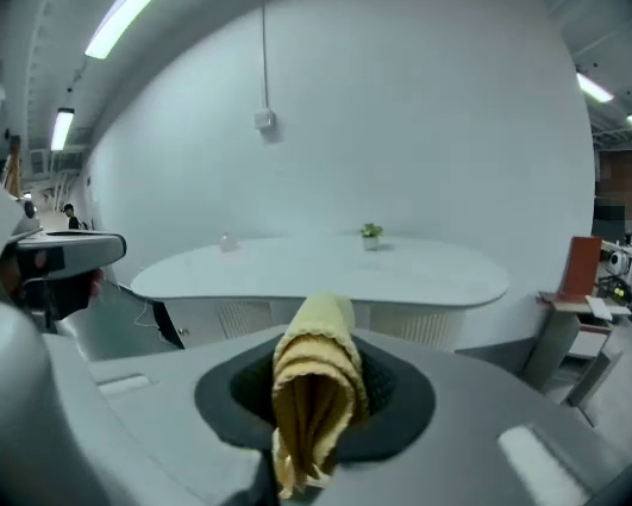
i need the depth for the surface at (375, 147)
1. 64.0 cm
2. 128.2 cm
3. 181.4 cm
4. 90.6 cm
1
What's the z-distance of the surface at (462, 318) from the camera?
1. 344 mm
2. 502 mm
1
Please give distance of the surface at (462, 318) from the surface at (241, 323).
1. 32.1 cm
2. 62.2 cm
2
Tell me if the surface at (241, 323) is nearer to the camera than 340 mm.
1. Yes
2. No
2
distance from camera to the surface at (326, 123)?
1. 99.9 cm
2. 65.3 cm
2
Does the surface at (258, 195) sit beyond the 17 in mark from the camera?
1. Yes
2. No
1
